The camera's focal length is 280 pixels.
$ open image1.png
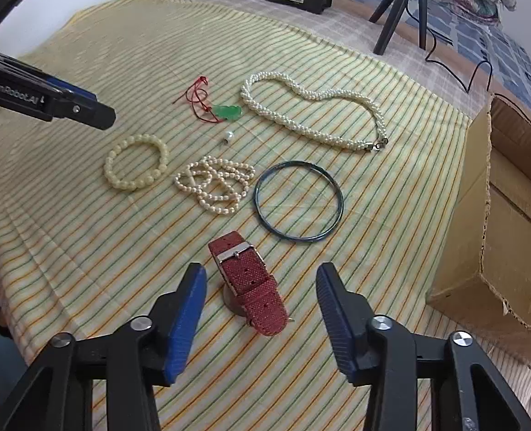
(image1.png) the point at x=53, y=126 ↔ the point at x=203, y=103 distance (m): 0.17
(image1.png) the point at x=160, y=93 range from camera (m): 0.26
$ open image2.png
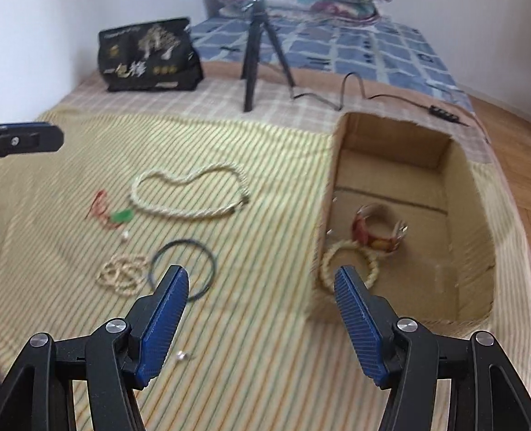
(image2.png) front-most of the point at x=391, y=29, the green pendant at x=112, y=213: green pendant at x=112, y=213
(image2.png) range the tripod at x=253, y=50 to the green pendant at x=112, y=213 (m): 0.34
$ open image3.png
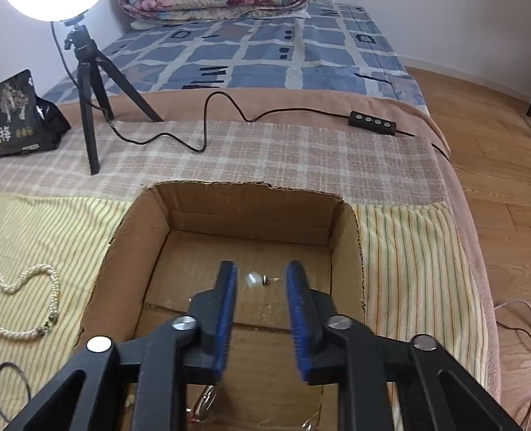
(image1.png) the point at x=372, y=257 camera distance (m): 0.20
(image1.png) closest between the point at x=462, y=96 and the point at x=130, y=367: point at x=130, y=367
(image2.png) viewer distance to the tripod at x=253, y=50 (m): 0.42
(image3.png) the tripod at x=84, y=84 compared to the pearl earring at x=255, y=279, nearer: pearl earring
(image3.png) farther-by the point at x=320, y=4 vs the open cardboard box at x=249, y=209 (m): 0.77
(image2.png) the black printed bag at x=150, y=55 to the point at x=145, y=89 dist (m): 0.08
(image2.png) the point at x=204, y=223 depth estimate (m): 0.30
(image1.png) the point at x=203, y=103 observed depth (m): 0.25
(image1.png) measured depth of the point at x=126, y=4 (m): 0.36
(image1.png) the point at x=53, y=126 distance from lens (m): 0.23
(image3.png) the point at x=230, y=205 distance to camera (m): 0.23
